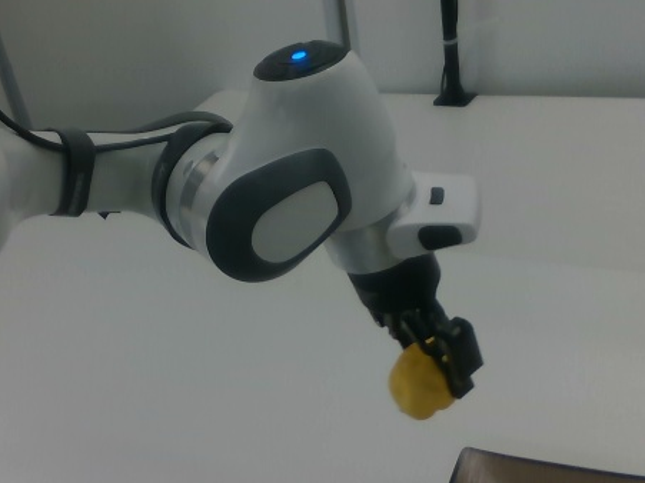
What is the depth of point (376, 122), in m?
0.626
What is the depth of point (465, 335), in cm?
71.6
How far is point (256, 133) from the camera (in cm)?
60.1
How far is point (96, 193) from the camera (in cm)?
65.8
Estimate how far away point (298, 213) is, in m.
0.603
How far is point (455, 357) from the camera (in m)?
0.724
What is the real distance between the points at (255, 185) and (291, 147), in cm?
3.8
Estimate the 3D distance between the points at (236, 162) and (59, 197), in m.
0.140
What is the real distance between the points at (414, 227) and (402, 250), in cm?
2.2
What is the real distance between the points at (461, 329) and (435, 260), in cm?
6.1
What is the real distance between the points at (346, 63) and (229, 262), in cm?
16.1
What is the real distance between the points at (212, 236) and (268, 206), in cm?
4.5
